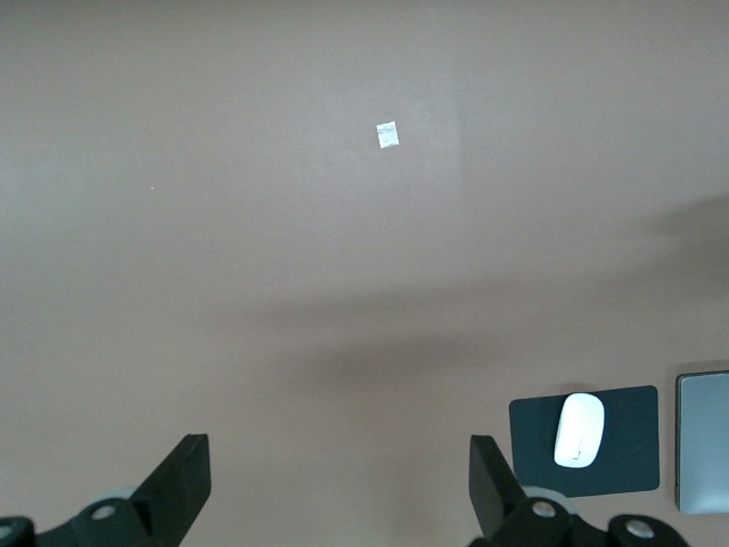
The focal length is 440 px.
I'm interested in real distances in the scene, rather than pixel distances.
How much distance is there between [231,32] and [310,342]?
41.6cm

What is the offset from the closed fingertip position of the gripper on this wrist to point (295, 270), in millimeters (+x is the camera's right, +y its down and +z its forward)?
(-89, -73, 441)

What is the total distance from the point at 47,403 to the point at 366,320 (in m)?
0.498

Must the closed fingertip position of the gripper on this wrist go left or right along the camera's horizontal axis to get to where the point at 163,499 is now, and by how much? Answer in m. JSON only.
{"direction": "left", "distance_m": 0.045}

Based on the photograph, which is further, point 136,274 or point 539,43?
point 136,274

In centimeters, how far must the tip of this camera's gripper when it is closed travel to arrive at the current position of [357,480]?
55.2

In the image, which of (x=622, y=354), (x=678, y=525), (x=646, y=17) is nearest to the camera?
(x=646, y=17)

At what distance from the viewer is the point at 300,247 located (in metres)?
0.599

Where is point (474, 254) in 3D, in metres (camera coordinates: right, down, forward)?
(0.143, -0.032, 0.593)

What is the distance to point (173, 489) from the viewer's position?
0.402 feet

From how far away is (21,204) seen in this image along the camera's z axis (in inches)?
23.73

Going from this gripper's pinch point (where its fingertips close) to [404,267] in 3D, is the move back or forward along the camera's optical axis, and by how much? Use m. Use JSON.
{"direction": "forward", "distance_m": 0.435}

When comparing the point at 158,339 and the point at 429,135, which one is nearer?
the point at 429,135

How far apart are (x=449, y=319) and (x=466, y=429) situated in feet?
0.550

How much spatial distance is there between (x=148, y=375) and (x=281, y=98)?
43.5 cm

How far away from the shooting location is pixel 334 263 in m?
0.601

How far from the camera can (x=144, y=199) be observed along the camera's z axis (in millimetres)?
595

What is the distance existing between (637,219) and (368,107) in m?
0.381

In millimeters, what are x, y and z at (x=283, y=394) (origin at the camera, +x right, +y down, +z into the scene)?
(-123, 169, 639)

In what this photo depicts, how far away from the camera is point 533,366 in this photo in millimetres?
619

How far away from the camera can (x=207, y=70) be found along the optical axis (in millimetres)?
562

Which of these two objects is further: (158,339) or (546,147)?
(158,339)

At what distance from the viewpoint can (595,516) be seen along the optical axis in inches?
26.10

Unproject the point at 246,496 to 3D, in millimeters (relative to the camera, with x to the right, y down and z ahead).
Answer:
(-186, 334, 673)

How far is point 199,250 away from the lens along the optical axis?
60.5 cm

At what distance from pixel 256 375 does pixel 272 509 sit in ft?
0.724

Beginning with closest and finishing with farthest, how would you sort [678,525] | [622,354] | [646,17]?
[646,17] → [622,354] → [678,525]
